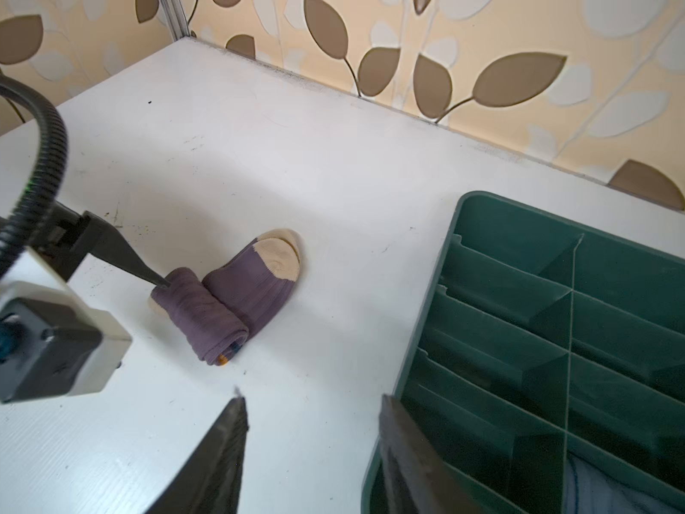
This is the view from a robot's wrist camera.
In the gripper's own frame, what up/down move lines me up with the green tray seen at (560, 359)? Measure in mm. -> Down 98 millimetres
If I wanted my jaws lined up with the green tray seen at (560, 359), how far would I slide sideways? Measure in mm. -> Right 210 millimetres
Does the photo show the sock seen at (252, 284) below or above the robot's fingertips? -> Above
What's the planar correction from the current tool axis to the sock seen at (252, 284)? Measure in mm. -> Left 67 millimetres / down 99 millimetres
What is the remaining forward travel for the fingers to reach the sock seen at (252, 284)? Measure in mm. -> 224 millimetres
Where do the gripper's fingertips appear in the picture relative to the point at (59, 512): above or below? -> Above
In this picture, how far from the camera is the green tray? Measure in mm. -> 241 millimetres
